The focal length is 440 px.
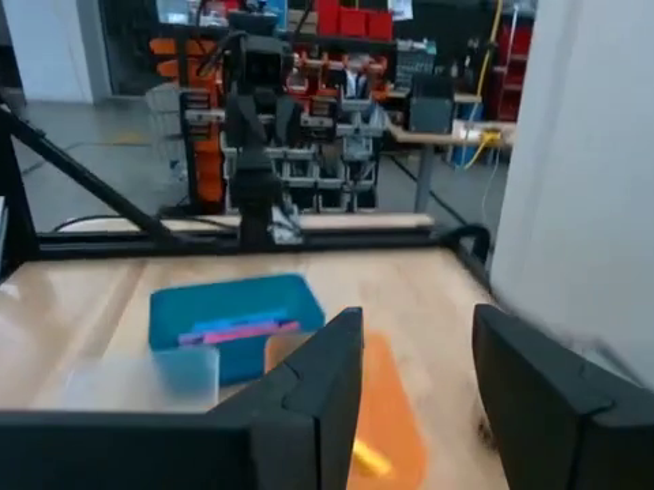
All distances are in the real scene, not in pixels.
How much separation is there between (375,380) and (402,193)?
3.191 m

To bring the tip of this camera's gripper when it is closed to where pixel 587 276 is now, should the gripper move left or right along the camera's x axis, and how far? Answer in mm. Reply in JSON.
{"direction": "right", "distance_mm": 154}

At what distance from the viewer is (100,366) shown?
43.2 cm

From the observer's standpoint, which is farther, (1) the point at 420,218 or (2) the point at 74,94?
(2) the point at 74,94

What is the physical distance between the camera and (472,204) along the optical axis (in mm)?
3545

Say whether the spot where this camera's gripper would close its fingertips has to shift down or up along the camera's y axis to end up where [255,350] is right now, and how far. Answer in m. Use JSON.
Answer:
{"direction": "down", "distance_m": 0.094}

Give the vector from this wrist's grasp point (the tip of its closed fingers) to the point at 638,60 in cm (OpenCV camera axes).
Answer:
(15.3, -12.3, 12.3)

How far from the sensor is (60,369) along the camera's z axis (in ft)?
1.692

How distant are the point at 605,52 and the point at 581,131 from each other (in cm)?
4.5

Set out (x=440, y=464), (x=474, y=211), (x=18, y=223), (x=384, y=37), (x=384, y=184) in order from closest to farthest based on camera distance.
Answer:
(x=440, y=464), (x=18, y=223), (x=384, y=37), (x=474, y=211), (x=384, y=184)

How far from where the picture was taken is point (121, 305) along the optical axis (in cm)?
63.5

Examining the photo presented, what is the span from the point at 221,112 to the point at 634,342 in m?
0.463

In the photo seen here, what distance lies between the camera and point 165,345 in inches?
21.05

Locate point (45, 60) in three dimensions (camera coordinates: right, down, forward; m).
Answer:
(-2.886, -1.909, 4.858)

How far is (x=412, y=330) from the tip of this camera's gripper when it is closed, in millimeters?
502

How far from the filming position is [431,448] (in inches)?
16.31

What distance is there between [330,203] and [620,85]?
2.288 m

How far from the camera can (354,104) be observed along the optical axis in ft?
7.373

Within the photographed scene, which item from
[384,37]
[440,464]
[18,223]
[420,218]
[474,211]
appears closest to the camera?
[440,464]

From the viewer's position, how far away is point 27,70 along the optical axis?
4867 millimetres

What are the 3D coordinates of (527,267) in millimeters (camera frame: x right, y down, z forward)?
(148, 17, 312)

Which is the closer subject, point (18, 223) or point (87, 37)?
point (18, 223)

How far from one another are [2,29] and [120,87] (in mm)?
1089

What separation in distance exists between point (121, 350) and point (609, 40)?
1.844 feet

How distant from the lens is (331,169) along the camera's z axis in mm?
2459

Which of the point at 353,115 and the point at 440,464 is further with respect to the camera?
the point at 353,115

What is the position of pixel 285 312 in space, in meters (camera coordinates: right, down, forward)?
(-0.053, 0.089, 0.593)
